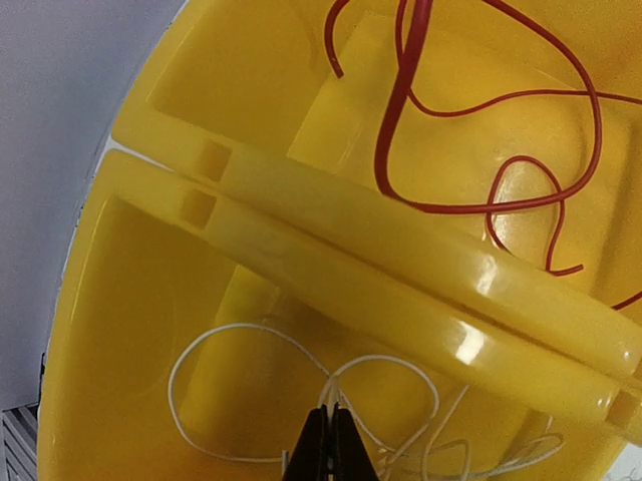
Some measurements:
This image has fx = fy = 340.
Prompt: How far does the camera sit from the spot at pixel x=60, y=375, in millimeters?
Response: The depth is 66 millimeters.

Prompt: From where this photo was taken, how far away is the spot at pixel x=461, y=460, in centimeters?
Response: 11.3 centimeters or so.

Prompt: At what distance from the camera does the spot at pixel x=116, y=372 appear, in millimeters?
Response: I'd estimate 86 millimeters.

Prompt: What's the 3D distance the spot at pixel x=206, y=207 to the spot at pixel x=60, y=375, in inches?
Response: The distance is about 2.5 inches.

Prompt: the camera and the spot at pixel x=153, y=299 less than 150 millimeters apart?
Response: Yes

